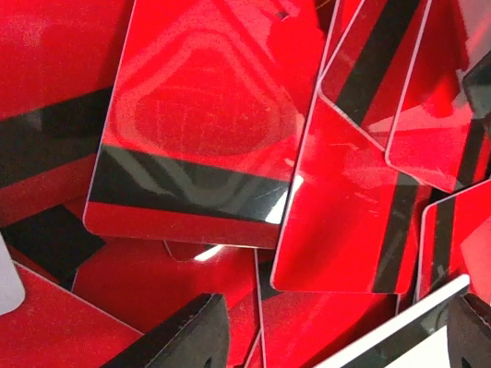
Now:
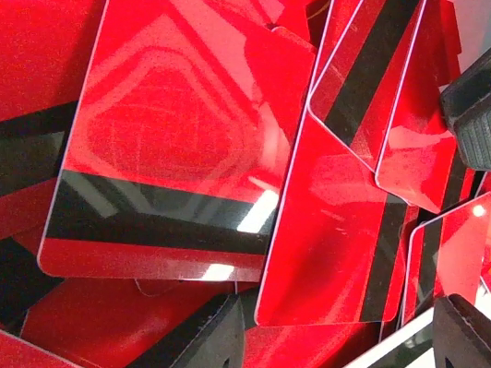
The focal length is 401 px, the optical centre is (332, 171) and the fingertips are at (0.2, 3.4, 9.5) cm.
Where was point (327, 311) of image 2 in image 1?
[340, 281]
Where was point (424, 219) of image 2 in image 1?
[436, 197]
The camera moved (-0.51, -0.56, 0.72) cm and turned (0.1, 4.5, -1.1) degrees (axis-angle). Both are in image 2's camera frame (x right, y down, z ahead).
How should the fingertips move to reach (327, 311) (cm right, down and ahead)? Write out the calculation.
In image 1: (340, 281)
Lens distortion: small
With the camera's turn undone = (340, 281) rotated by (-0.1, -4.5, 1.1) degrees = (306, 282)
Shift in y = 282 - 311 = -29 px
Pixels from centre = 282 - 171 = 111 px
Depth = (focal length * move down - pixels from centre * move ahead) / shift = (401 * (-0.56) - 111 * 0.72) / (-29) = (-224.56 - 79.92) / (-29) = -304.48 / (-29) = 10.5 cm
Right of the camera = (x - centre x) * depth / focal length = (327 - 332) * 10.5 / 401 = -0.1 cm
Down from the camera = (y - centre y) * depth / focal length = (311 - 171) * 10.5 / 401 = 3.7 cm
Offset = (right, down, depth) - fingertips = (-0.1, 3.7, 10.5) - (0.2, 3.4, 9.5) = (-0.3, 0.3, 1.0) cm
If I closed now, would that point be between the fingertips? maybe
